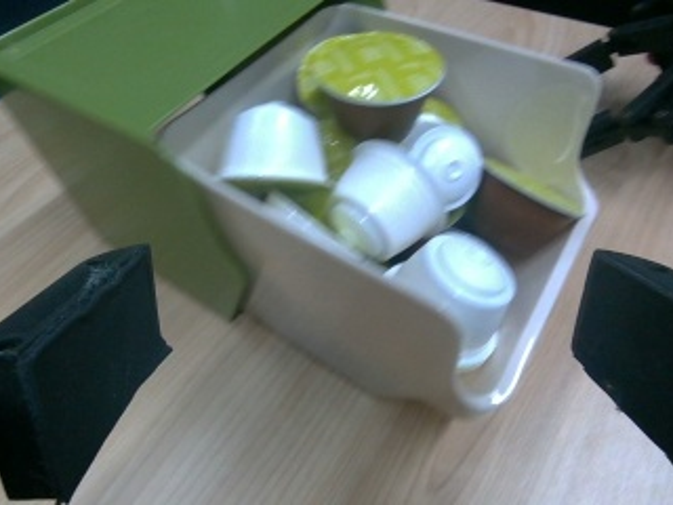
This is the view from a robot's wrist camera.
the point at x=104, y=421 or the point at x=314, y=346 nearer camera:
the point at x=104, y=421
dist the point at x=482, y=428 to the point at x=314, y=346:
8.7 centimeters
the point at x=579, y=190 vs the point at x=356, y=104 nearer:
the point at x=356, y=104
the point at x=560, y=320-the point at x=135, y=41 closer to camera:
the point at x=135, y=41
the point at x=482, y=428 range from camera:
21.4 centimeters
